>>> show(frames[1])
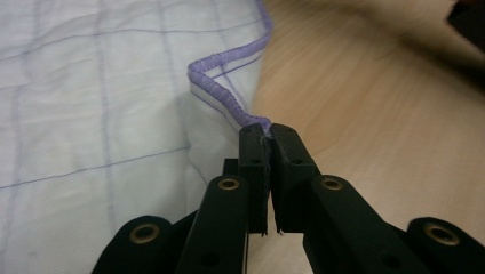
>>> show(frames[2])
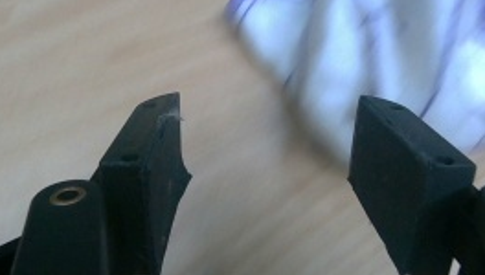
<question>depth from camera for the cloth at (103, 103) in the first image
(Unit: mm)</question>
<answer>160 mm</answer>
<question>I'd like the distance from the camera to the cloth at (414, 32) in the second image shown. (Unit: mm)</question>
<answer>152 mm</answer>
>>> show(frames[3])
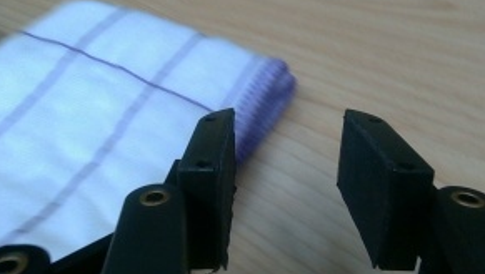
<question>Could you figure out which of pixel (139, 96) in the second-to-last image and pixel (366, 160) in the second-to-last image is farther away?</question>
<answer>pixel (139, 96) in the second-to-last image</answer>
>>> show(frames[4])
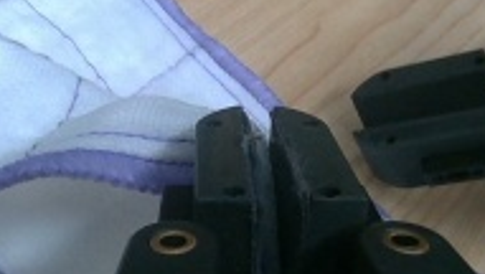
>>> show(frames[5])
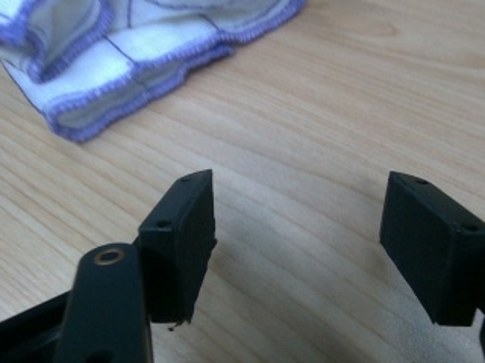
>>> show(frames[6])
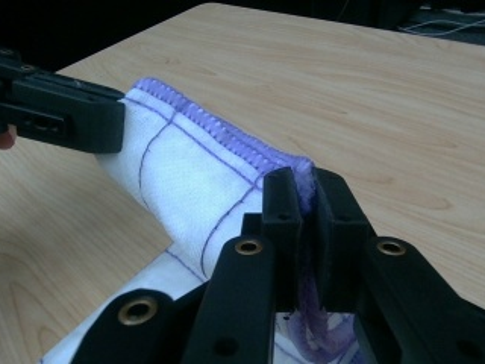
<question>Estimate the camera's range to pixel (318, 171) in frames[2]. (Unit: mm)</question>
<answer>164 mm</answer>
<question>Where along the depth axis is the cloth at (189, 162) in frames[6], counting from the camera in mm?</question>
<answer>114 mm</answer>
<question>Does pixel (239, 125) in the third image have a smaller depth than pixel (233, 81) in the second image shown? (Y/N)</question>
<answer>Y</answer>
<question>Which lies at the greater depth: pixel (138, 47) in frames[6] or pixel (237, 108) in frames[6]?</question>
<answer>pixel (138, 47) in frames[6]</answer>
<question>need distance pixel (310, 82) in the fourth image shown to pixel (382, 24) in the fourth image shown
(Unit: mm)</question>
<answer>52 mm</answer>
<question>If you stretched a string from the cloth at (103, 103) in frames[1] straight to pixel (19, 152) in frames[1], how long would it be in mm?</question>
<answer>51 mm</answer>
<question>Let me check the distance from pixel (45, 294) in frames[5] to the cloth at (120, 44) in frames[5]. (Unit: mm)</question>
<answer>109 mm</answer>
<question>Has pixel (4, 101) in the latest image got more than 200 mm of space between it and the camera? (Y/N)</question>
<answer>N</answer>
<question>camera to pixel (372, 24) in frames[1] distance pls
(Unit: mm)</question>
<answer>240 mm</answer>
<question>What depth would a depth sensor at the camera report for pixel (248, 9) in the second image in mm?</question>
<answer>197 mm</answer>
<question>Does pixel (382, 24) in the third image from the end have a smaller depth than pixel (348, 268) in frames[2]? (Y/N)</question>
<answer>N</answer>
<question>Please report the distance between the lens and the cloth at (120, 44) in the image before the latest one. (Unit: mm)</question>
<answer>154 mm</answer>
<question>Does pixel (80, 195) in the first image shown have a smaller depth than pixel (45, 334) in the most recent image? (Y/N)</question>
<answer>Y</answer>
